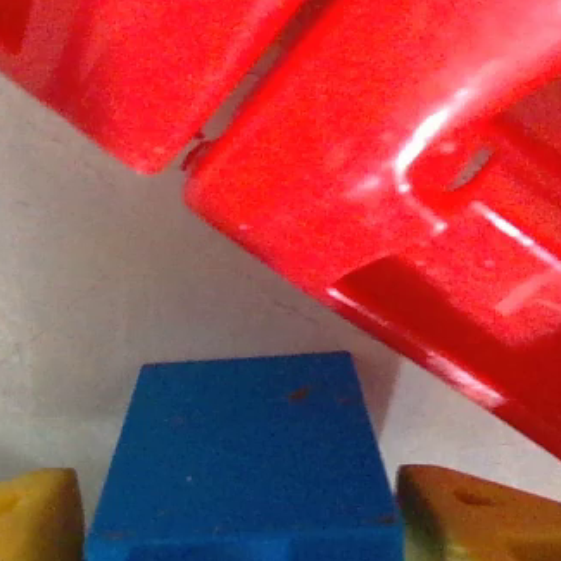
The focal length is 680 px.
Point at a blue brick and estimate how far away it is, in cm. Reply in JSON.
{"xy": [245, 535], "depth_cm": 6.6}
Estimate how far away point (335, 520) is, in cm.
6.7
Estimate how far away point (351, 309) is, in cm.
6.0
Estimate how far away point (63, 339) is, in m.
0.102
